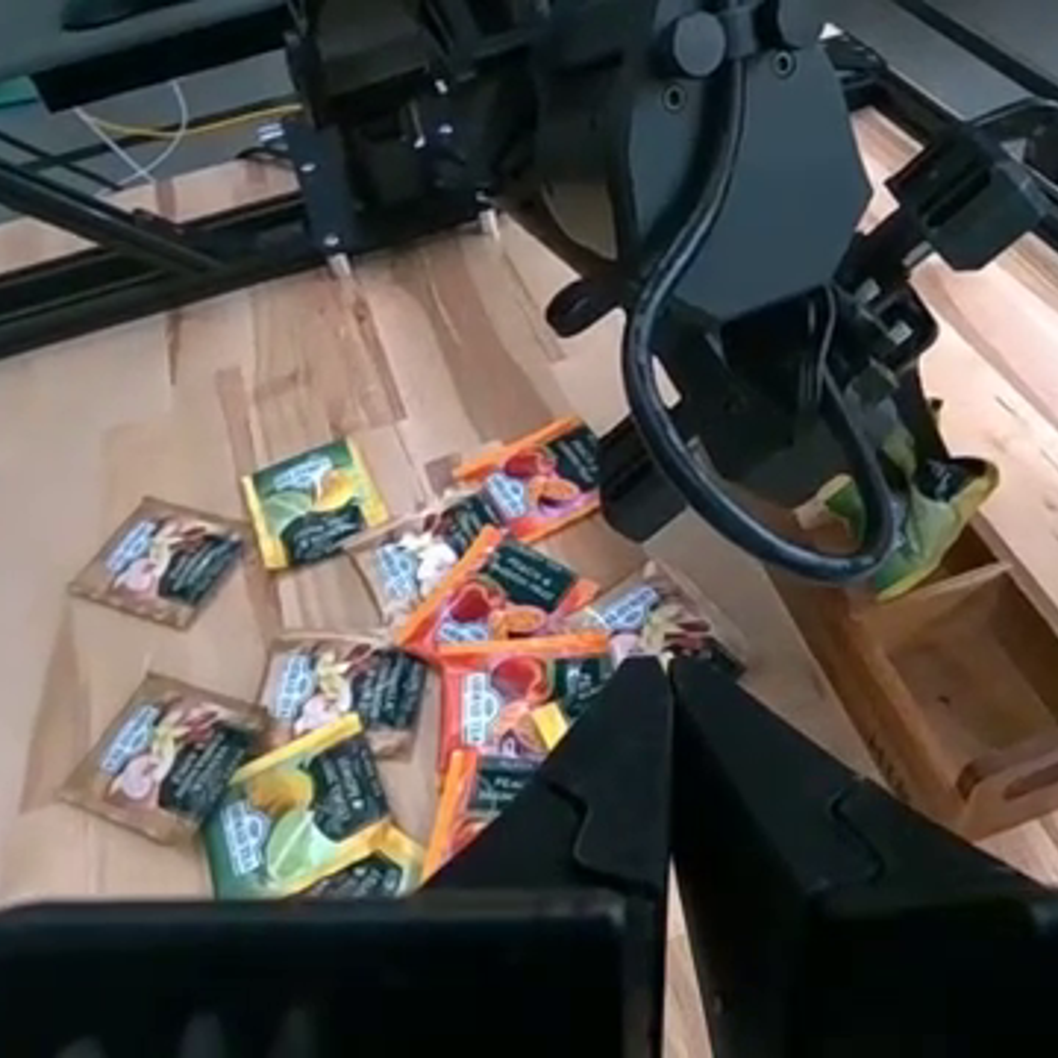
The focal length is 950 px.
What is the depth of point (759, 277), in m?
0.222
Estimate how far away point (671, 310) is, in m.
0.222
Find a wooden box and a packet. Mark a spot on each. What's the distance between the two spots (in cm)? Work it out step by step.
Wooden box: at (938, 650), depth ≈ 40.3 cm
Packet: at (180, 739), depth ≈ 41.5 cm
Offset across the image ≈ 33.0 cm
Depth offset = 41.5 − 40.3 = 1.2 cm
Distance = √(offset across the image² + depth offset²) = √(33.0² + 1.2²) = 33.0 cm
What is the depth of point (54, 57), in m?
0.806
